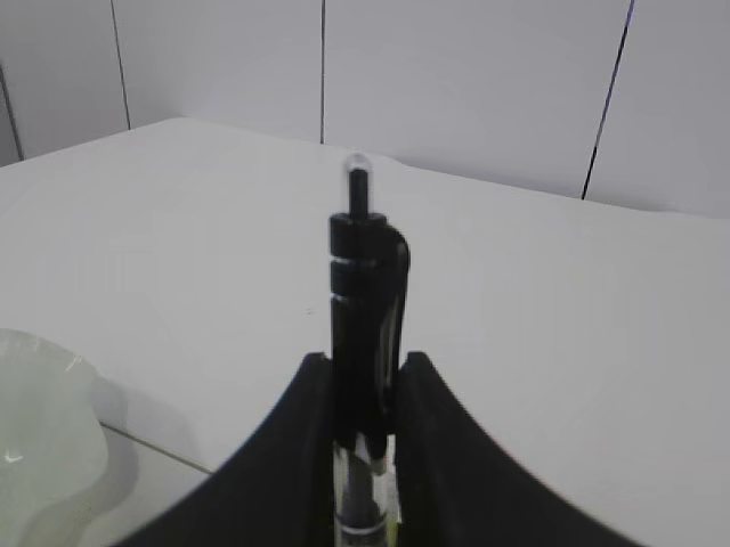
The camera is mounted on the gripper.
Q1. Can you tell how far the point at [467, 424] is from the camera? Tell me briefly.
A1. Looks like 88 mm.

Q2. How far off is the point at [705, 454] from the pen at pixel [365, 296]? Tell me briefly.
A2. Somewhere around 352 mm.

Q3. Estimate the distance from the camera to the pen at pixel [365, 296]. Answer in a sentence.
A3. The depth is 106 mm.

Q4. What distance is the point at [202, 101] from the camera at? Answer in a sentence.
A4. That's 999 mm.

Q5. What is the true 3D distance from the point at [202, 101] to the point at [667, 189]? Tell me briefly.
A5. Around 755 mm, point to point.

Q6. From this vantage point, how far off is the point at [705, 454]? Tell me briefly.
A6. 358 mm, roughly.

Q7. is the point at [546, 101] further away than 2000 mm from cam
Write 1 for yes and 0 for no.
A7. 0

